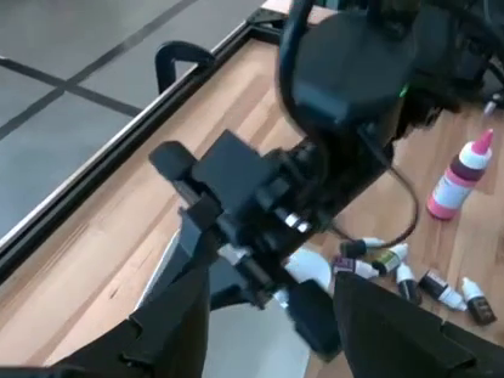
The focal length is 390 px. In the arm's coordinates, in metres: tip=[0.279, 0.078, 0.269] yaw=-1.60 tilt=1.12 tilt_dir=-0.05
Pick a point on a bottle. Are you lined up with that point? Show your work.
Bottle: pixel (465, 170)
Spot straight below the gripper: below the image
Offset right in the image ~ 0.233 m
Offset up in the image ~ 0.265 m
Image right, in the arm's axes = (cos(yaw), sin(yaw)) = (cos(-1.60), sin(-1.60)) = (-0.029, -1.000)
Image up, in the arm's axes = (-sin(yaw), cos(yaw)) = (1.000, -0.029)
Move = offset right * image right + offset up * image up = 0.233 * (-0.029, -1.000) + 0.265 * (1.000, -0.029) = (0.258, -0.241) m
Goal = tip + move = (0.279, 0.078) + (0.258, -0.241) = (0.537, -0.163) m
Distance to move = sqrt(0.258**2 + (-0.241)**2) = 0.353 m
Lined up (within 0.02 m)? 0.353 >= 0.02, so no
